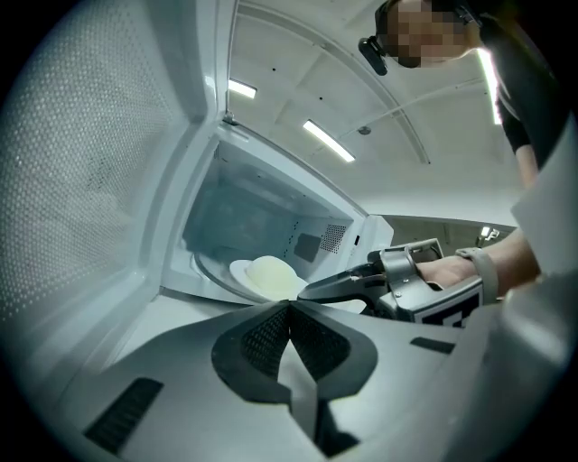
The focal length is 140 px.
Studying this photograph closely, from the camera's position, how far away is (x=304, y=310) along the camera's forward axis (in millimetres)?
86

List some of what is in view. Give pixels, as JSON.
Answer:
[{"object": "food", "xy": [270, 274]}, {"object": "white plate", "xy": [239, 270]}]

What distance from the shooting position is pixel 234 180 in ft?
1.100

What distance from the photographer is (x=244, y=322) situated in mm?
67

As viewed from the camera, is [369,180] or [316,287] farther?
[369,180]

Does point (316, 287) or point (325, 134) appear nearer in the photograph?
point (316, 287)

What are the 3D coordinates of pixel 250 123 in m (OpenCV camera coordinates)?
(-1.086, -3.243, 3.322)

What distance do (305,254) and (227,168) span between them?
0.284 m

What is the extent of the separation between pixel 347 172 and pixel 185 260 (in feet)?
14.042

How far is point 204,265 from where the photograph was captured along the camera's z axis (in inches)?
6.98

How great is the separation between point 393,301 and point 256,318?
101mm

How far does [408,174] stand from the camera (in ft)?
7.619

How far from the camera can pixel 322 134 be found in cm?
216.5

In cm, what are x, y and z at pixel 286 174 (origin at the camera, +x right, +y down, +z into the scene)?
(-0.1, -8.4, 18.9)

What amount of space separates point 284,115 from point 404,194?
337.5 cm

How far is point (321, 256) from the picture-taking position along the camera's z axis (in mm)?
319

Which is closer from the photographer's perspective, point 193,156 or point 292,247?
point 193,156

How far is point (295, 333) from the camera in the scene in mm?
95
